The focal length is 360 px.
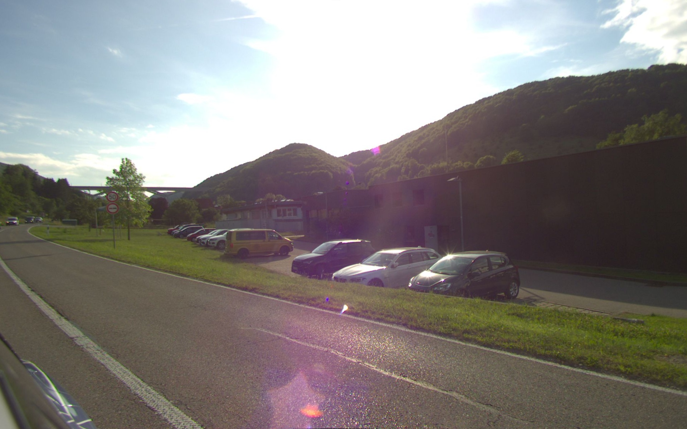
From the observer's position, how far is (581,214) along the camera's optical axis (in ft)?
59.5

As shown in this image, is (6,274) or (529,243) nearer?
(6,274)

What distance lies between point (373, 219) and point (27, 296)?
2766 centimetres

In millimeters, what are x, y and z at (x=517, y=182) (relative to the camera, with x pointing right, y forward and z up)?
(10536, 20915, 1771)

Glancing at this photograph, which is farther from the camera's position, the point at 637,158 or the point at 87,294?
the point at 637,158

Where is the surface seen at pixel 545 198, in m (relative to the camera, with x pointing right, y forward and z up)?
(11.40, 19.61, 0.76)

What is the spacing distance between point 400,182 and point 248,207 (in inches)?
1826

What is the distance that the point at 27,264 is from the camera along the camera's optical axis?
12.5 metres

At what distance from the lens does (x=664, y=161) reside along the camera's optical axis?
50.0 ft

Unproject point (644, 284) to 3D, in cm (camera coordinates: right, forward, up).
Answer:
(1151, 1339, -260)

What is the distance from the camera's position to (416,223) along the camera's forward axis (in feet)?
92.5

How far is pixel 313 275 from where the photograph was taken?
16.0 m

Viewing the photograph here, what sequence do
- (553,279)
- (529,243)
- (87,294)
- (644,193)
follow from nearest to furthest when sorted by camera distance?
(87,294)
(553,279)
(644,193)
(529,243)

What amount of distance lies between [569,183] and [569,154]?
147 centimetres

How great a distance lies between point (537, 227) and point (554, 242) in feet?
3.82

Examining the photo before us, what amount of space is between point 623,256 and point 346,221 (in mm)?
20698

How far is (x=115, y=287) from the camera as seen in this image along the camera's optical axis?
26.1 ft

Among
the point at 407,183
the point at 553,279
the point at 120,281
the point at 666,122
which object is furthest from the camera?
the point at 666,122

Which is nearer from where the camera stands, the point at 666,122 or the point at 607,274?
the point at 607,274

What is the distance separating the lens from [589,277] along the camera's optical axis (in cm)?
1485

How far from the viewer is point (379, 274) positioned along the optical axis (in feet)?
39.2

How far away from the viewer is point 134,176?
35616 mm

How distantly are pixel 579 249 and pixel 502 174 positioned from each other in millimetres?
5893
